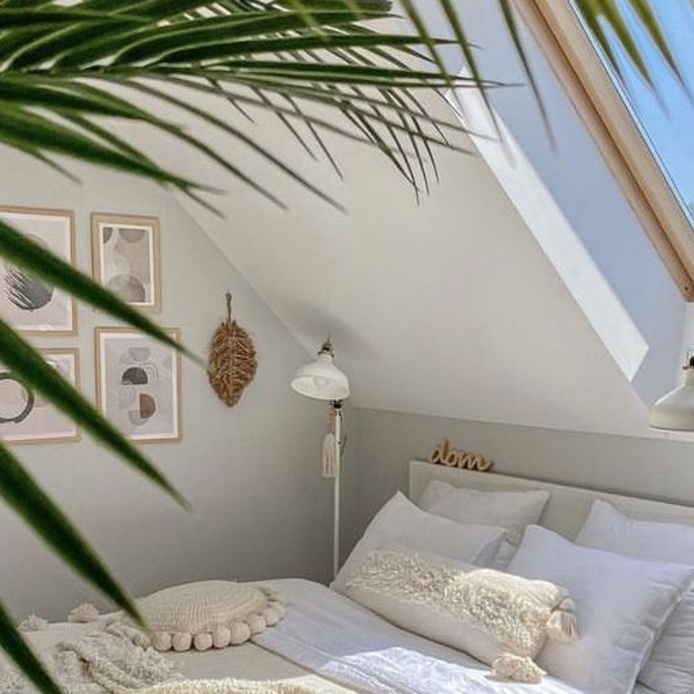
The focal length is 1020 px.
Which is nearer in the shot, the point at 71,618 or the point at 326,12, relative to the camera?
the point at 326,12

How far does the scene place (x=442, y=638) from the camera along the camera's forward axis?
3108 millimetres

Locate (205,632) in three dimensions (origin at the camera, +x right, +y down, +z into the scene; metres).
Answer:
(-0.45, 0.91, 3.24)

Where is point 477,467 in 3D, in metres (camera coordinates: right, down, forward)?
(0.53, 0.49, 4.09)

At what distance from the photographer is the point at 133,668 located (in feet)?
9.51

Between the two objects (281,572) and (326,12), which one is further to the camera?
(281,572)

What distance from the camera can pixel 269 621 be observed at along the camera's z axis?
3363 mm

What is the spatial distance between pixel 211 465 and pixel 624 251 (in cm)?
217

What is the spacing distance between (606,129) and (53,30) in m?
2.74

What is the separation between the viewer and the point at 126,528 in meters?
4.30

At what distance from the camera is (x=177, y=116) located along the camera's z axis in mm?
3616

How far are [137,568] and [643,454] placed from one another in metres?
2.17

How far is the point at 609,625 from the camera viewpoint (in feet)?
9.19

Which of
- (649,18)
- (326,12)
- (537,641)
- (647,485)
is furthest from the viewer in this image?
(647,485)

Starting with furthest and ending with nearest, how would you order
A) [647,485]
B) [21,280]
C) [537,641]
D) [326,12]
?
[21,280]
[647,485]
[537,641]
[326,12]

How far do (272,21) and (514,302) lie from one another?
2858mm

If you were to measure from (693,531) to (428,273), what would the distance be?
1230mm

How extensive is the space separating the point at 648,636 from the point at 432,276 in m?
1.40

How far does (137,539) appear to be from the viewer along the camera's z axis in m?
4.32

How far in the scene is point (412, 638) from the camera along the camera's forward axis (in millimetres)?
3174

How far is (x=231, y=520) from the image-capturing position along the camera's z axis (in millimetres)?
4554

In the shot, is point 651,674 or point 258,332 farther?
point 258,332

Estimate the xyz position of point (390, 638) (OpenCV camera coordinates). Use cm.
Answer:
(14, 91, 314)
